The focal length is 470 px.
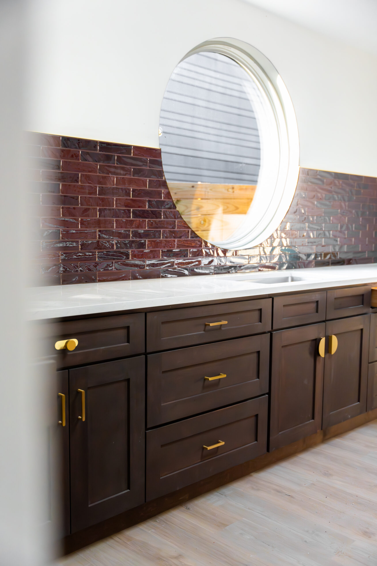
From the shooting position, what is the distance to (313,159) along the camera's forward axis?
333 cm

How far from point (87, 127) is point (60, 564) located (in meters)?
1.76

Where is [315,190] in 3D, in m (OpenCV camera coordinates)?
(0.91, -0.66, 3.39)

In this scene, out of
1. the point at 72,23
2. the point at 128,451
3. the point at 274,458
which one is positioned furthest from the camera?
the point at 274,458

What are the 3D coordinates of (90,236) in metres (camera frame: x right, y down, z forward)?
(-0.46, -0.22, 2.20)

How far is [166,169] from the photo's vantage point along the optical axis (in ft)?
8.92

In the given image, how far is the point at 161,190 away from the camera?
2.47 metres

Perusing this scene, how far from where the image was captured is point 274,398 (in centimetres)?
229

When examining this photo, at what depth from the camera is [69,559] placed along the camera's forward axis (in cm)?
166

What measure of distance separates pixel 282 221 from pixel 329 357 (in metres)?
1.06

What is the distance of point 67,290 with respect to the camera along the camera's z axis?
194 centimetres

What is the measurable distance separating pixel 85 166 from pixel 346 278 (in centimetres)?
152

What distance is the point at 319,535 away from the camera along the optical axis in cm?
183

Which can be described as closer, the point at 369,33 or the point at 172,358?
the point at 172,358

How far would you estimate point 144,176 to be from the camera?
2.38 m

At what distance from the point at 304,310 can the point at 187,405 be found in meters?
0.85

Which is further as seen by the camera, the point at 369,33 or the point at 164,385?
the point at 369,33

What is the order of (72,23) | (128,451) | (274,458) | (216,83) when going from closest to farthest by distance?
(128,451) < (72,23) < (274,458) < (216,83)

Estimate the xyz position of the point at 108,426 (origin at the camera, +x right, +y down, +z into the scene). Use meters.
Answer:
(-0.29, 0.51, 1.67)

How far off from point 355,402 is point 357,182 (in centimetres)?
182

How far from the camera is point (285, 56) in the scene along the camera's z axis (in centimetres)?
307

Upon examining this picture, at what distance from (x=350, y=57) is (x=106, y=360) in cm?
309

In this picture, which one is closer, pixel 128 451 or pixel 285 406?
pixel 128 451
